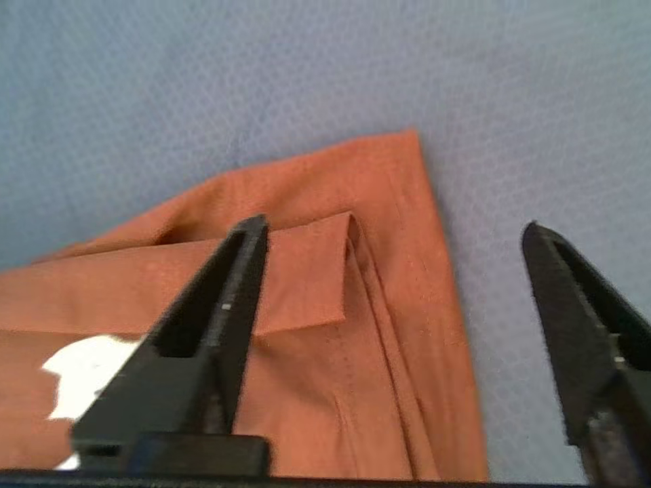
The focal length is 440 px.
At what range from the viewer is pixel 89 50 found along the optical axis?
0.914ft

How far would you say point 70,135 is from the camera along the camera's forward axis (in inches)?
10.52

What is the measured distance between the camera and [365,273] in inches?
8.19

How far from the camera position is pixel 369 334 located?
0.662 ft

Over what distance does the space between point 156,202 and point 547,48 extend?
0.755 ft

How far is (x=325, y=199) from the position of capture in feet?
0.731

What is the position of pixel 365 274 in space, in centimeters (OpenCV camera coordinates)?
(1.9, 1.5, 20.8)

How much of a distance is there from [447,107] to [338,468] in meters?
0.189

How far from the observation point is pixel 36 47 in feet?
0.940

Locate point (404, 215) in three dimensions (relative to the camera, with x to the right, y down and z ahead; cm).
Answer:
(3.9, -1.4, 21.2)

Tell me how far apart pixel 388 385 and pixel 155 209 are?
143 millimetres

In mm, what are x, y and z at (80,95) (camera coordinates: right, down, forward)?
(-146, -89, 272)

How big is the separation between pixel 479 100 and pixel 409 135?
0.045m

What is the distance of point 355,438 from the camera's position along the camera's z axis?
19.7cm

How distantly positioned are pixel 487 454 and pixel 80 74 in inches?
12.18

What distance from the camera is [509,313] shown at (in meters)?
0.203

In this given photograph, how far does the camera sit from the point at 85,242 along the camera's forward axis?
0.235m

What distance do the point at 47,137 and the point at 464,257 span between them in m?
0.249
